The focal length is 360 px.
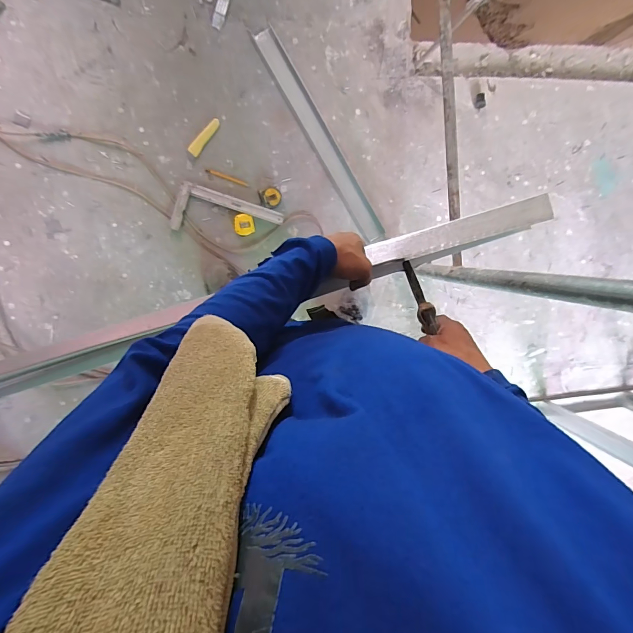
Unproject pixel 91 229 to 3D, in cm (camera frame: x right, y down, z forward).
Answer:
(-70.4, -27.3, 112.2)

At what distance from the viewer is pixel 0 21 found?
102.1cm

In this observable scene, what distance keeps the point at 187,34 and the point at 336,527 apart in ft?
4.599

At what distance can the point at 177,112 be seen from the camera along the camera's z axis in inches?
44.14

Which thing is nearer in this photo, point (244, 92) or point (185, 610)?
point (185, 610)

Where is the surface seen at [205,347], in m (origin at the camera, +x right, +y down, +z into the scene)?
(-0.082, 0.023, 0.265)

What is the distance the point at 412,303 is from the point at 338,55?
845mm

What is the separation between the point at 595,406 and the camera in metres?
1.500

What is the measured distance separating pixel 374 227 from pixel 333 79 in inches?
18.96

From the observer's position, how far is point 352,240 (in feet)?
1.567

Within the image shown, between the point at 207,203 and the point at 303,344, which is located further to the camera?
the point at 207,203

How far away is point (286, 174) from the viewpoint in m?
1.190

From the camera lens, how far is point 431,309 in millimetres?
520

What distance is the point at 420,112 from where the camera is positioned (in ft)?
3.908

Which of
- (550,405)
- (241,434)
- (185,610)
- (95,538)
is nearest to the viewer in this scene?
(185,610)

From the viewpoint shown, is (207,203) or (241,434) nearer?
(241,434)

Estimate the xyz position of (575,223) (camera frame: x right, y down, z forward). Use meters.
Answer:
(0.950, -0.340, 1.316)

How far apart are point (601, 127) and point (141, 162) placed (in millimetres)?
1567

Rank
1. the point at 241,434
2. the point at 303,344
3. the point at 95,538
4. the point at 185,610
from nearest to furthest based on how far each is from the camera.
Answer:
the point at 185,610 → the point at 95,538 → the point at 241,434 → the point at 303,344

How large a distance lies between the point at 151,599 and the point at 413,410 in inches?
7.00

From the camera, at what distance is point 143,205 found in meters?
1.130

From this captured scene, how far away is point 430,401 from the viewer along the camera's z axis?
0.819 feet

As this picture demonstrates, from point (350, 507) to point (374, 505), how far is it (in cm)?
1.1
